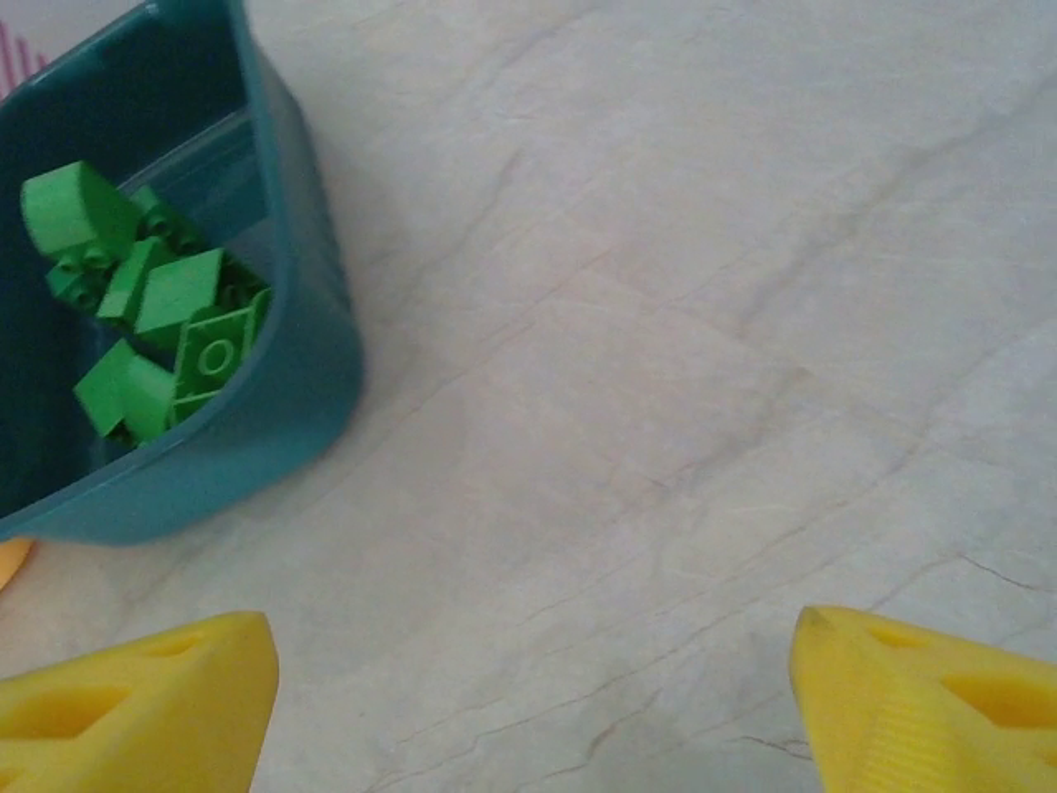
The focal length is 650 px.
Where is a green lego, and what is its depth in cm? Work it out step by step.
Position in the image: (83, 223)
Endpoints: (44, 255), (108, 182)
Span in pixels = √((108 - 44)² + (255 - 182)²) = 97 px
Actual span ≈ 4.2 cm
Distance = focal length × actual span / span in pixels = 650 × 4.2 / 97 = 28.1 cm
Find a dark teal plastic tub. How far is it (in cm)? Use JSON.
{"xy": [170, 99], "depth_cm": 32.9}
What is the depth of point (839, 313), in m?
0.20
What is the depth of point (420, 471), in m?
0.23
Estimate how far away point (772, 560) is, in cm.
18.2
